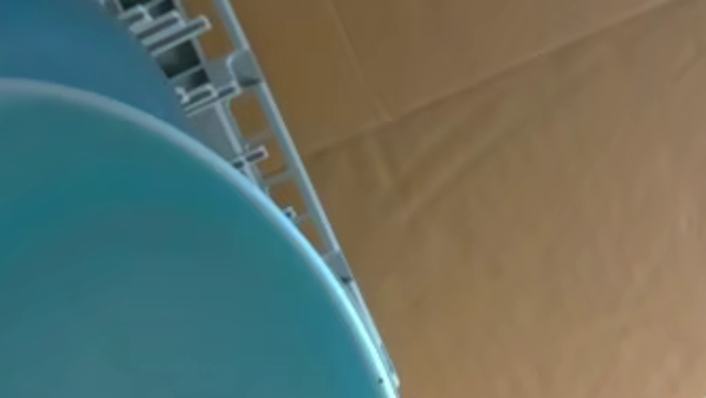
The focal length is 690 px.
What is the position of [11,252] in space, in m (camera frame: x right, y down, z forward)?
(-0.061, 0.010, 0.128)

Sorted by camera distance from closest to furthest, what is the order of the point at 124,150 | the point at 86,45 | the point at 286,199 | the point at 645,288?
the point at 124,150, the point at 86,45, the point at 286,199, the point at 645,288

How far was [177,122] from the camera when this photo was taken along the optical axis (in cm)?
30.8

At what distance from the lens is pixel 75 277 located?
12.8cm

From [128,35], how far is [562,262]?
51.8 cm

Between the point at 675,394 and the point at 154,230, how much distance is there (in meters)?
0.730

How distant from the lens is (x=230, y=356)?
126 mm

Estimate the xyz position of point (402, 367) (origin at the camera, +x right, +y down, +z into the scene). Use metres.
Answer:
(0.055, 0.183, 0.744)

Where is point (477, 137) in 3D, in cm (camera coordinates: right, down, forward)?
(12.3, -6.0, 67.4)

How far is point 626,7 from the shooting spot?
2.064 feet

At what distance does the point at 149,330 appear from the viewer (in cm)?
12.8

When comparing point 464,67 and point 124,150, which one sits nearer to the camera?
point 124,150

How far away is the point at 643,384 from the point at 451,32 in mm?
421

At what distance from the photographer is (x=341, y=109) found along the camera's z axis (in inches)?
27.02

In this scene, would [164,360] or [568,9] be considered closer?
[164,360]

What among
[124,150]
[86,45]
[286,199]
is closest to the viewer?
[124,150]

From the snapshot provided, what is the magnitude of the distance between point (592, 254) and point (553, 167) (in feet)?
0.327

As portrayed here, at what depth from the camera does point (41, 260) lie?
0.422 ft

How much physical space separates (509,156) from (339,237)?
0.191 m

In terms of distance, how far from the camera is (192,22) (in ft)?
1.916

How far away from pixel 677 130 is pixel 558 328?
0.233m

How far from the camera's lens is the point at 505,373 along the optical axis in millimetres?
729

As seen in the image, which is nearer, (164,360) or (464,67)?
(164,360)
